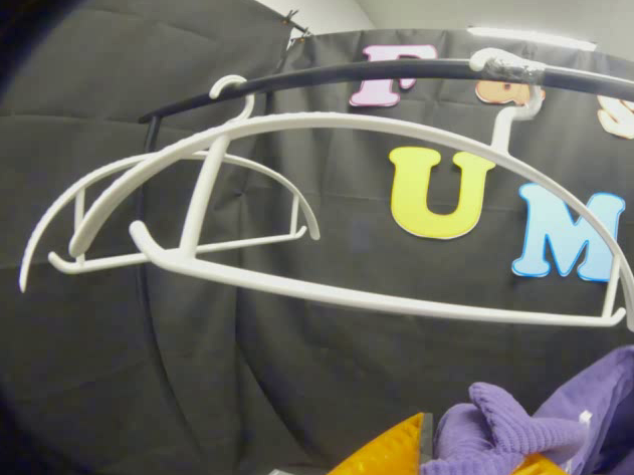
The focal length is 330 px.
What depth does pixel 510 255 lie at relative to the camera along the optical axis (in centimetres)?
81.8

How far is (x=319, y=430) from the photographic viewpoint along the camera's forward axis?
3.435 ft

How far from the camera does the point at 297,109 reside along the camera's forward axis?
112.2 cm

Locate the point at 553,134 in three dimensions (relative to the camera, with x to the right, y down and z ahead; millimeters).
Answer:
(697, -389, 748)

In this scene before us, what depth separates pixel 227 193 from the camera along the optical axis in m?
1.071

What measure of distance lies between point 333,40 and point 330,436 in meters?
1.800

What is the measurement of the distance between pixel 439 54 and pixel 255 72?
0.716 metres

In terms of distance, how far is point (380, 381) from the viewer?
3.095 feet

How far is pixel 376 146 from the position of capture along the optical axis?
100.5cm

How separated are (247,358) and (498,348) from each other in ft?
2.955

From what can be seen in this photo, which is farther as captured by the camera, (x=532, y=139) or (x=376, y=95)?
(x=376, y=95)

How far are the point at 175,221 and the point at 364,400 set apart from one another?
2.924ft

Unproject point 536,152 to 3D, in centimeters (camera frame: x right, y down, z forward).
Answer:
(64.3, -31.5, 77.9)

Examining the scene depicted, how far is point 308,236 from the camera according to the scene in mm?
1079

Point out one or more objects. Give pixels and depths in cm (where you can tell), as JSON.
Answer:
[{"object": "white hanger", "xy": [353, 295]}, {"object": "black rail", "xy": [594, 83], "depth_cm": 12.0}, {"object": "purple ribbed garment", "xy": [594, 405]}]

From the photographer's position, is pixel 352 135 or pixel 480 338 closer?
pixel 480 338

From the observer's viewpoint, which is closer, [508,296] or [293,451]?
[508,296]

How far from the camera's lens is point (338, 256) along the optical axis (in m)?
1.039
